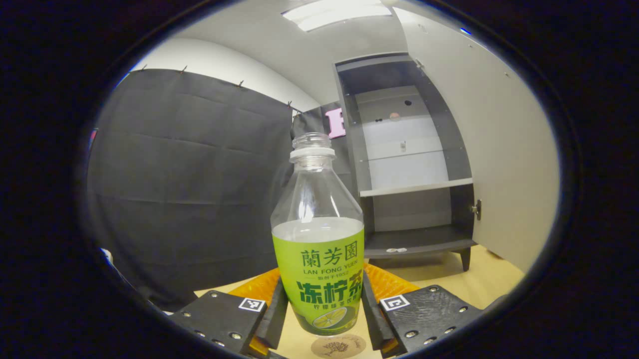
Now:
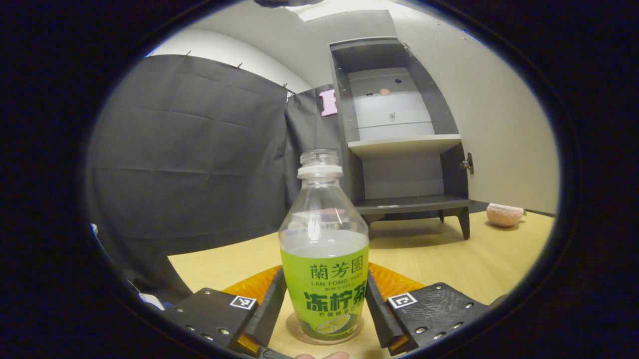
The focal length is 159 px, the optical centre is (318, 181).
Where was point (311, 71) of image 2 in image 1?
[317, 87]
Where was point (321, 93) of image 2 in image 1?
[327, 113]
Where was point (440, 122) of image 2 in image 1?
[452, 155]
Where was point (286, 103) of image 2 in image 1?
[292, 124]
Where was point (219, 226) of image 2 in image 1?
[232, 253]
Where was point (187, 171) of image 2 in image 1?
[197, 202]
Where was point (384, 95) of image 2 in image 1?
[394, 121]
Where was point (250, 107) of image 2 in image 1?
[255, 131]
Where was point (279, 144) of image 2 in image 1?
[287, 170]
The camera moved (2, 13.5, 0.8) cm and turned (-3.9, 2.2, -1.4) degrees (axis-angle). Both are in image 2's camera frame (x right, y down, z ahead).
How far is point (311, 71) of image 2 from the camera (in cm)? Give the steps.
Match in image 1: (317, 87)
Lens distortion: too large to triangulate
Depth ≈ 229.3 cm
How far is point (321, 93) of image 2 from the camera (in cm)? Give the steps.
Match in image 1: (327, 113)
Lens distortion: too large to triangulate
Depth ≈ 129.3 cm
